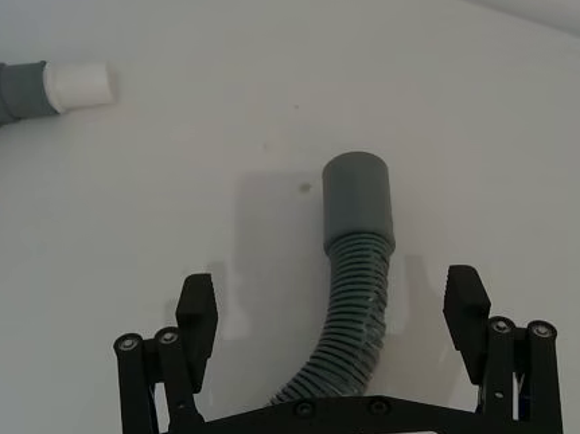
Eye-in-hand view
estimated depth of the spot at 323,23: 26.3 centimeters
the spot at 300,113 depth estimate: 23.4 centimeters
closer to viewer the spot at 140,7 vs the spot at 10,332: The spot at 10,332
lens-to-spot at 537,312 distance: 17.9 centimeters
lens-to-spot at 154,281 distance: 20.3 centimeters
range to the spot at 404,164: 21.6 centimeters
